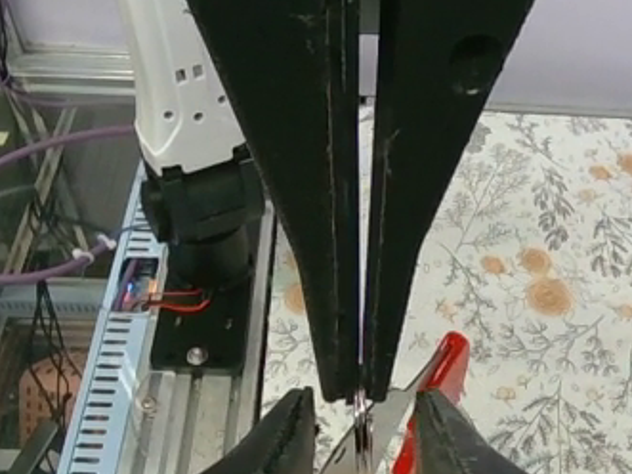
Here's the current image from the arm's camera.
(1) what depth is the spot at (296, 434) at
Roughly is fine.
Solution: about 12 cm
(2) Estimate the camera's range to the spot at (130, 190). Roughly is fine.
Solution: about 70 cm
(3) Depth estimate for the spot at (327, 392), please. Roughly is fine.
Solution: about 15 cm
